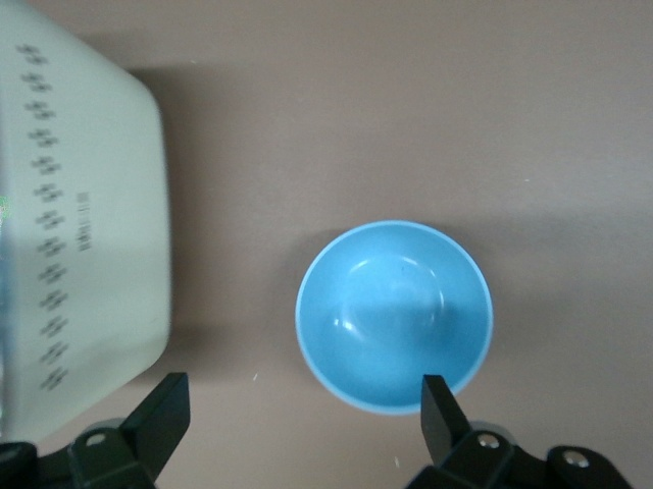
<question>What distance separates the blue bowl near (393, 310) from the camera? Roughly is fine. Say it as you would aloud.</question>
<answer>Thirteen inches.</answer>
